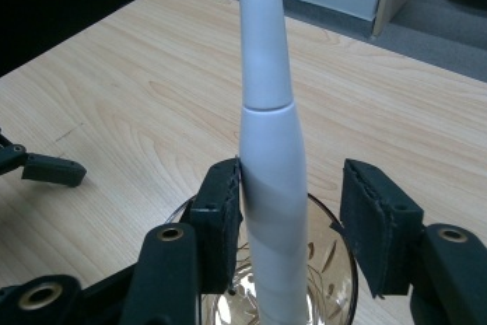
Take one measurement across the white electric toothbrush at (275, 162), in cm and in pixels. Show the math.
Physical span: about 1.9 cm
Endpoints: (242, 166), (305, 160)
Apparent span = sqrt((305 - 242)^2 + (166 - 160)^2) = 63 px
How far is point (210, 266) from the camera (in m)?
0.07
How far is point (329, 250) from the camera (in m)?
0.10
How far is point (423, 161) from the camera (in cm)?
24.8
